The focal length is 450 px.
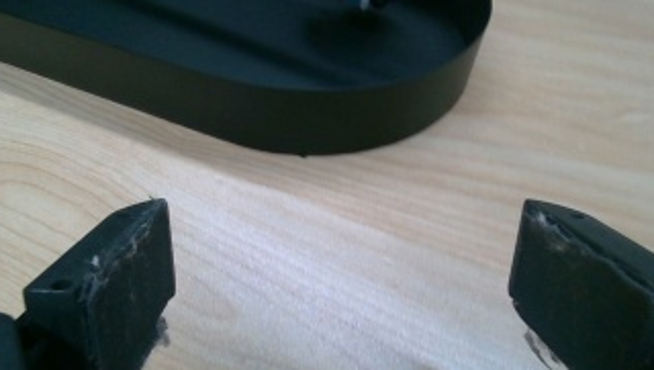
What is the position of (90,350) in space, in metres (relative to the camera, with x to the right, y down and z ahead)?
(-0.035, 0.024, 0.062)

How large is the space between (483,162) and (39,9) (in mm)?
236

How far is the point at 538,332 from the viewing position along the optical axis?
0.088m

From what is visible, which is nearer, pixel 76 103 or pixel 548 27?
pixel 76 103

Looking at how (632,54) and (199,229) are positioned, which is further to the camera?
(632,54)

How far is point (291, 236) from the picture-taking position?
0.145m

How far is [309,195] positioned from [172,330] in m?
0.064

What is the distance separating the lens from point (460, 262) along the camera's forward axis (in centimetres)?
14.1

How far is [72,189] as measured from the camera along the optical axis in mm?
154

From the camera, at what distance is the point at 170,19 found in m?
0.229

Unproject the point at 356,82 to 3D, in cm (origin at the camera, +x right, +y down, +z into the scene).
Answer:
(1.3, -4.5, 19.9)

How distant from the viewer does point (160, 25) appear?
224mm

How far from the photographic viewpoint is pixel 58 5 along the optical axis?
23.6 cm

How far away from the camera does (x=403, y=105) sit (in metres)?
0.162

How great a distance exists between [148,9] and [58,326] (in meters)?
0.216

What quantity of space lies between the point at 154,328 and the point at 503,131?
0.505 ft

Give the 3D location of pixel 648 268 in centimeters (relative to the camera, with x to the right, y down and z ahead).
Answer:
(4.8, 1.3, 6.8)

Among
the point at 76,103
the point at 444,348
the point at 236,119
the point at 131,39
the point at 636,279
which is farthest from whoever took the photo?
the point at 131,39

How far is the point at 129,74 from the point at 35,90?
0.182 feet

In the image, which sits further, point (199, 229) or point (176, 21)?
point (176, 21)

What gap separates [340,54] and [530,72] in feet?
0.293

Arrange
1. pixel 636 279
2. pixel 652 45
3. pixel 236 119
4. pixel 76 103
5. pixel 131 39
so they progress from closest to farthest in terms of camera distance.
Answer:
pixel 636 279
pixel 236 119
pixel 76 103
pixel 131 39
pixel 652 45

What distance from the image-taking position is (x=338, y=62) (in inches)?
8.22
